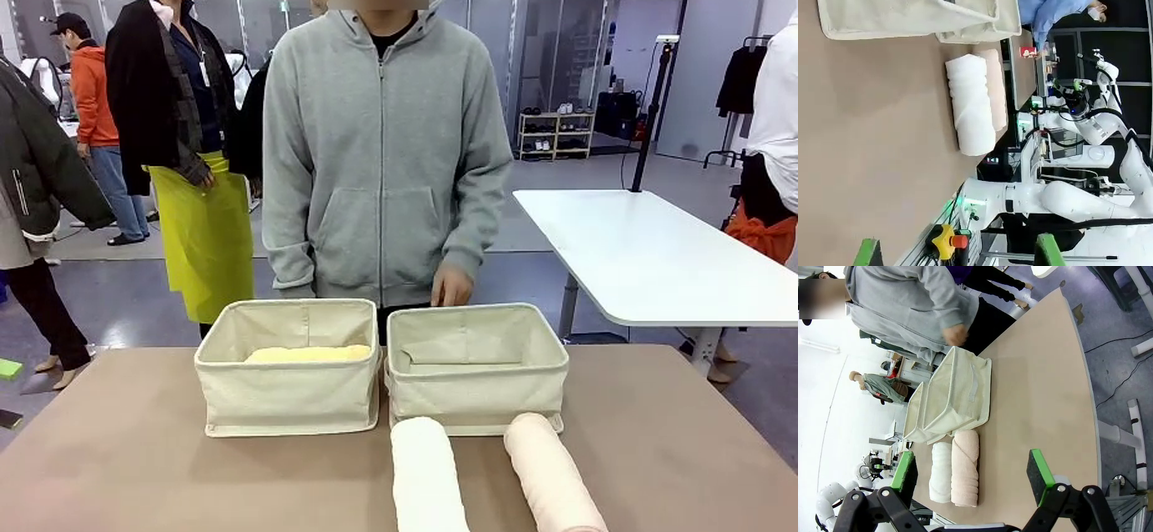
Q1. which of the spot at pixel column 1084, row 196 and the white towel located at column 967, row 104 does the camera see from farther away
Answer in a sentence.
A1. The spot at pixel column 1084, row 196 is farther.

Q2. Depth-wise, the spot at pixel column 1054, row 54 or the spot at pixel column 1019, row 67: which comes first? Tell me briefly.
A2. Going with the spot at pixel column 1019, row 67.

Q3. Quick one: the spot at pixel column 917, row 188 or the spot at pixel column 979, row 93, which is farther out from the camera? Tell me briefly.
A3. The spot at pixel column 979, row 93, I'd say.

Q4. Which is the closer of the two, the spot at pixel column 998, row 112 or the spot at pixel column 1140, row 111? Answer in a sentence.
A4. The spot at pixel column 998, row 112 is nearer the lens.

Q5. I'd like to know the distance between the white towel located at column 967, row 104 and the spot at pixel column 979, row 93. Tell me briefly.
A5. Straight line: 4 cm.

